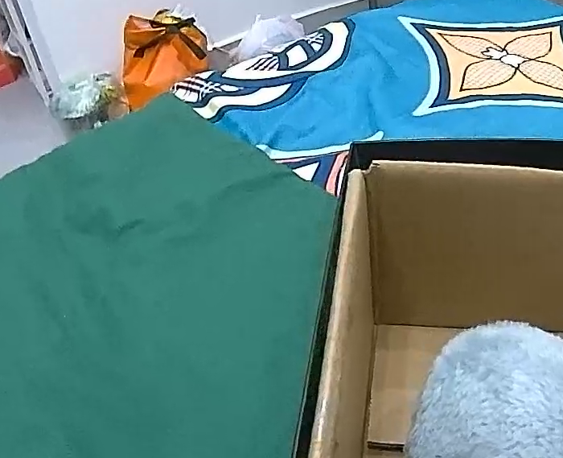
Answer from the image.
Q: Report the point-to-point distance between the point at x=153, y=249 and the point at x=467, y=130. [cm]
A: 24.4 cm
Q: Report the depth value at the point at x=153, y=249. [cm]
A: 39.3 cm
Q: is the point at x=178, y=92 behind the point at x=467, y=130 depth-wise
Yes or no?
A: yes
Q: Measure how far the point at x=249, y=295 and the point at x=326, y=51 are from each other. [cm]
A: 30.4 cm
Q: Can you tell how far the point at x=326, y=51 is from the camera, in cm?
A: 55.8 cm
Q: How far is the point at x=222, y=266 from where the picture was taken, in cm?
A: 36.9 cm
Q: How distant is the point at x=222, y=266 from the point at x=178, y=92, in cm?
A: 24.3 cm
